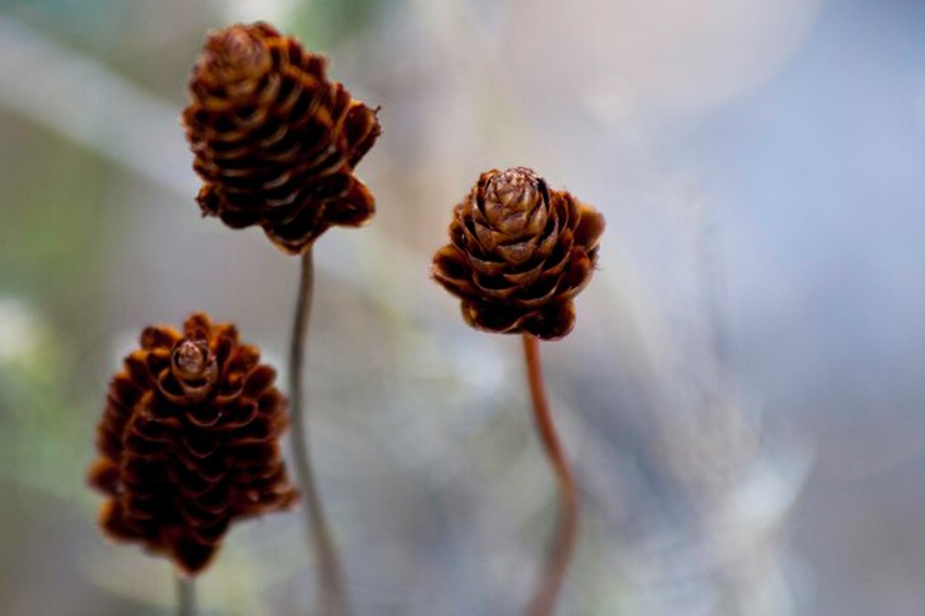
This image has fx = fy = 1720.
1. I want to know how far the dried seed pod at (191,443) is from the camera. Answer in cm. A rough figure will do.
10
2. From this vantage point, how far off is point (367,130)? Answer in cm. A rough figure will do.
9
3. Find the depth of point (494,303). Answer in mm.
95
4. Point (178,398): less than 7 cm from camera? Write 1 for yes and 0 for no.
0
